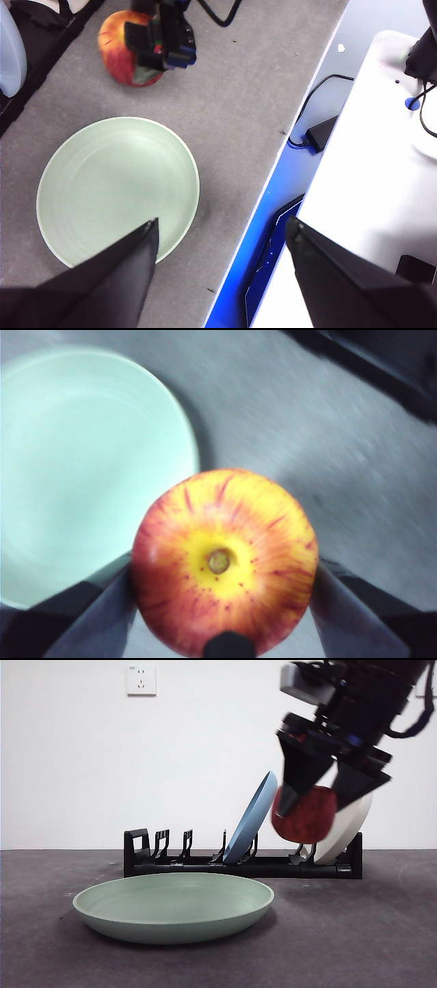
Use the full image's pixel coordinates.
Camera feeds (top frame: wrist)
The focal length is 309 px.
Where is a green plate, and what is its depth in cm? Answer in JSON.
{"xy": [117, 188], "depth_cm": 40.4}
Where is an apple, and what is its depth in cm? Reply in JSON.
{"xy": [124, 51], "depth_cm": 37.9}
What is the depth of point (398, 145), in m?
0.398
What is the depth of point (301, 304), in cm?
35.1
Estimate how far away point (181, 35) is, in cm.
32.2
